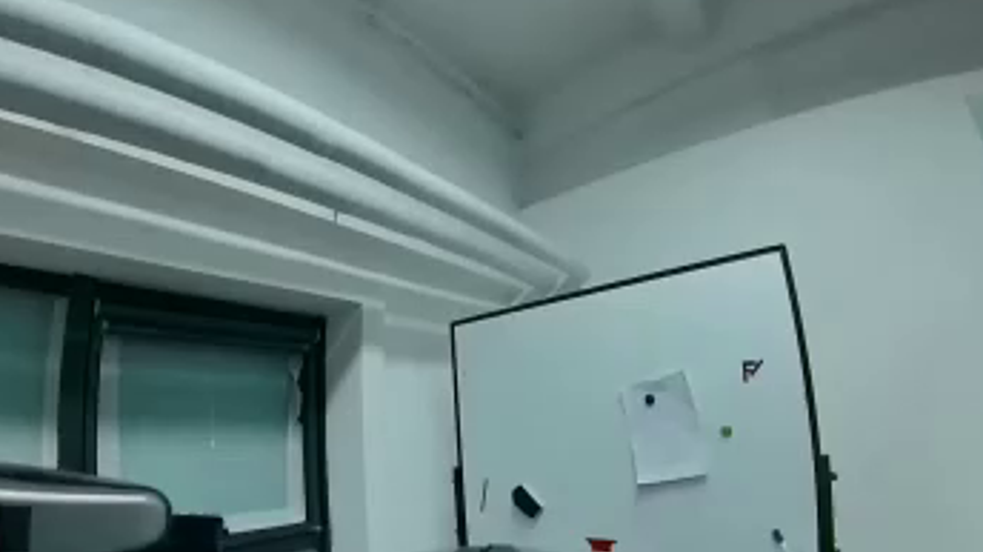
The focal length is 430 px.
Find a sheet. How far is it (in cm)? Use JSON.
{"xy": [670, 427], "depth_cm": 119.2}
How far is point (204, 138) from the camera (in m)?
0.902
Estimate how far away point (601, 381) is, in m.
1.339
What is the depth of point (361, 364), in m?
1.578
